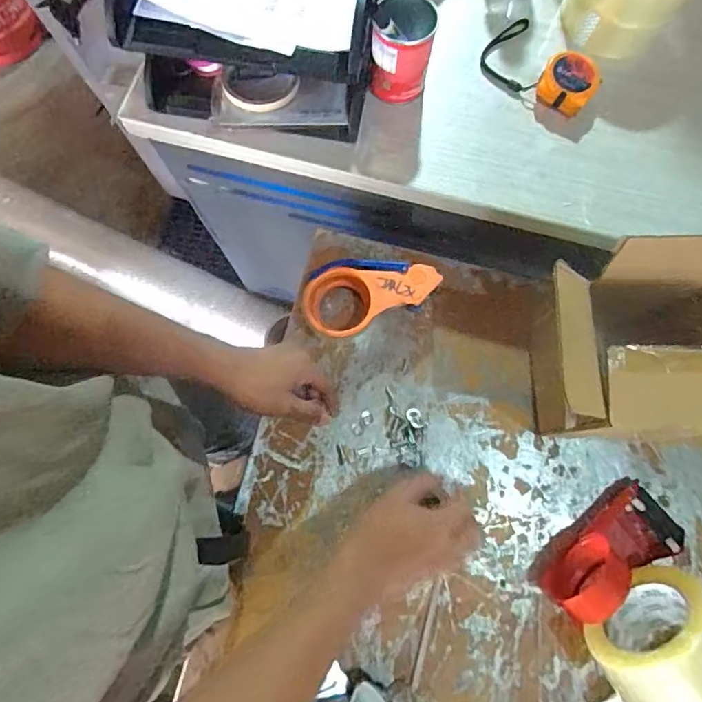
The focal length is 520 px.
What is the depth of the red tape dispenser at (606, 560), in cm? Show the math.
Opposite edges: (551, 600), (658, 503)
Physical span ≈ 14.9 cm
Apparent span = √((658 − 551)² + (600 − 503)²) = 144 px
Depth = focal length × physical span ÷ apparent span = 520 × 14.9 ÷ 144 = 53.8 cm
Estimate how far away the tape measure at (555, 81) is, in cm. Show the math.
Opposite edges: (490, 40), (589, 102)
Physical span ≈ 13.9 cm
Apparent span = √((589 − 490)² + (102 − 40)²) = 117 px
Depth = focal length × physical span ÷ apparent span = 520 × 13.9 ÷ 117 = 61.8 cm
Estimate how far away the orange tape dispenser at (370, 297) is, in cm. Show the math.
Opposite edges: (307, 323), (431, 266)
Physical span ≈ 16.4 cm
Apparent span = √((431 − 307)² + (323 − 266)²) = 136 px
Depth = focal length × physical span ÷ apparent span = 520 × 16.4 ÷ 136 = 62.7 cm
